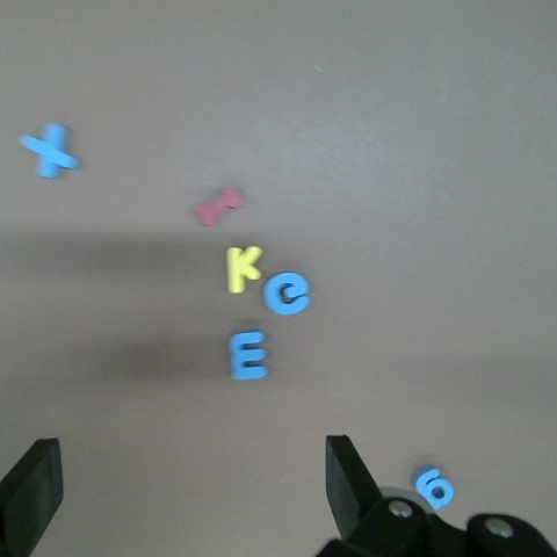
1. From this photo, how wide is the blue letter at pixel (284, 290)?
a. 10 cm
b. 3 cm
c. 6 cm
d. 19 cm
b
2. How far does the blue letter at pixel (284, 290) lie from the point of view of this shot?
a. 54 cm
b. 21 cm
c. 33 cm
c
